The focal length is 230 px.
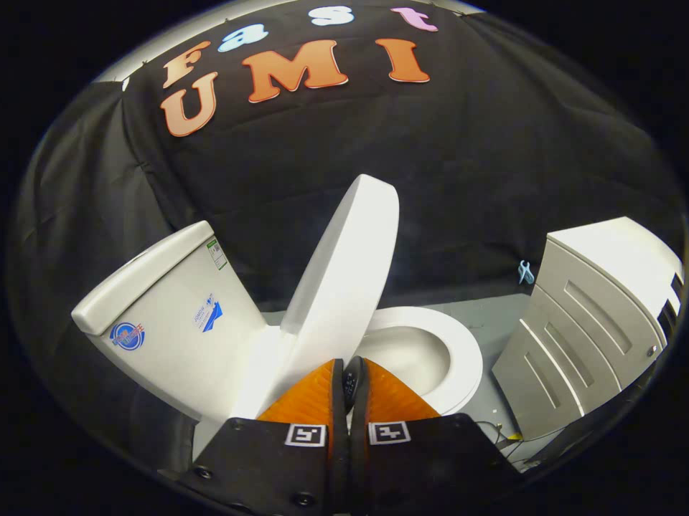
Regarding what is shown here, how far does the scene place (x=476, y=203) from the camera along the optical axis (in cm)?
93.6

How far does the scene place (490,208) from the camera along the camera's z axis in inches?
36.89

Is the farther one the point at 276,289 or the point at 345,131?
the point at 276,289

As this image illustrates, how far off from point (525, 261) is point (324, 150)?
1243 mm

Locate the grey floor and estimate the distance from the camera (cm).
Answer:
(491, 322), 95.9 cm

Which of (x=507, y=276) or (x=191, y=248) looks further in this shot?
(x=507, y=276)

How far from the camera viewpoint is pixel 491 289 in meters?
1.177

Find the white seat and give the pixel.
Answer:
(463, 358)

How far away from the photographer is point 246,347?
0.483 m

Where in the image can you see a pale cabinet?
(588, 322)

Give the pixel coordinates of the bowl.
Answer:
[416,355]

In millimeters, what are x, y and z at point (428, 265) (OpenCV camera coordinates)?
(419, 41, 1127)

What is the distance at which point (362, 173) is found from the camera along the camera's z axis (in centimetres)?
90.8

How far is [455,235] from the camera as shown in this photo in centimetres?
102.9

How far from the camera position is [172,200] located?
996 mm

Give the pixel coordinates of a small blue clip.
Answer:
(526, 271)

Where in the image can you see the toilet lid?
(344, 269)

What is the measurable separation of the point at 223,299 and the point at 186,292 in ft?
0.394

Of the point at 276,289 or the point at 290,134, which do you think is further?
the point at 276,289

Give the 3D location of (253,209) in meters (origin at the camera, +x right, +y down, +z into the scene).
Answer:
(-0.425, -0.264, 1.026)

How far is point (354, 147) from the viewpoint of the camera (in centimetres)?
85.1

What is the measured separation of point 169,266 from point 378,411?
40.3cm

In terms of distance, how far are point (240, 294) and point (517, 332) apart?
805 mm
